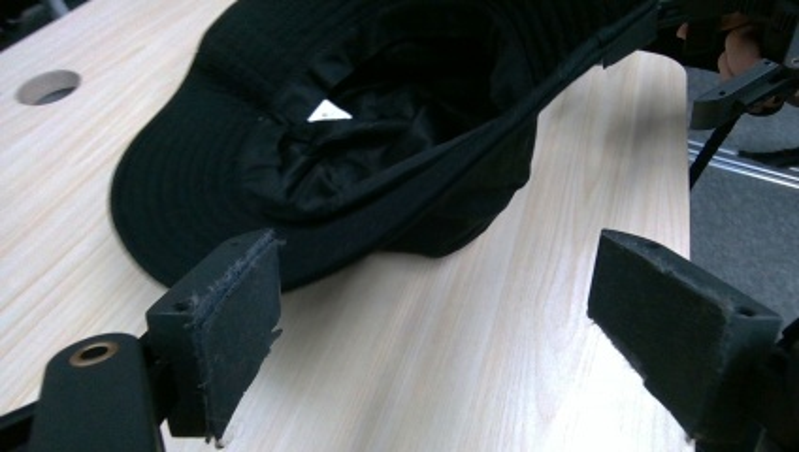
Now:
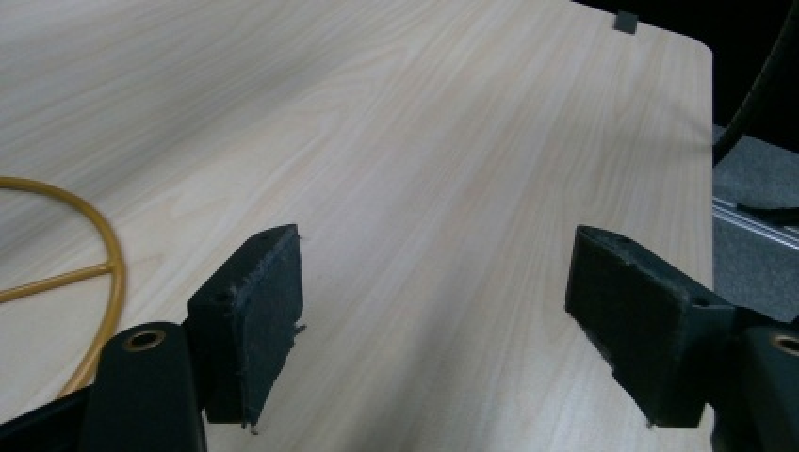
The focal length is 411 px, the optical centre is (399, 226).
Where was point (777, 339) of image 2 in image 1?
on the gripper
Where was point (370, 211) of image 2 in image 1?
[339, 382]
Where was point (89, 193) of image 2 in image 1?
hidden
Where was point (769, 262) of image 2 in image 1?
[776, 209]
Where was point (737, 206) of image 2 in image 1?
[739, 153]
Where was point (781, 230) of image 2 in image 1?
[785, 172]
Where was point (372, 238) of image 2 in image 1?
[343, 418]
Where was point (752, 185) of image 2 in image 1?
[753, 127]
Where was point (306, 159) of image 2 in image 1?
hidden
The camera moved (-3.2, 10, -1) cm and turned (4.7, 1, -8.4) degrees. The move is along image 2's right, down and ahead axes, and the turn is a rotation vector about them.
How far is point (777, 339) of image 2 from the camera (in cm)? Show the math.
Same point in image 1: it moves with the camera, so can't triangulate
Depth by eye ≈ 6.1 cm
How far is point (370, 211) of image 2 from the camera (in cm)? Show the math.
Same point in image 1: (339, 382)
Lens distortion: small
Corrected for the turn = (339, 382) rotated by (-4.7, -1, 8.4) degrees = (304, 411)
Disparity in y = 411 - 211 = 200 px
Pixels from centre = 411 - 226 = 185 px
Depth = (focal length · move down - pixels from centre · move ahead) / disparity = (411 · 10 - 185 · (-1)) / 200 = (4110 - (-185)) / 200 = 4295 / 200 = 21.5 cm
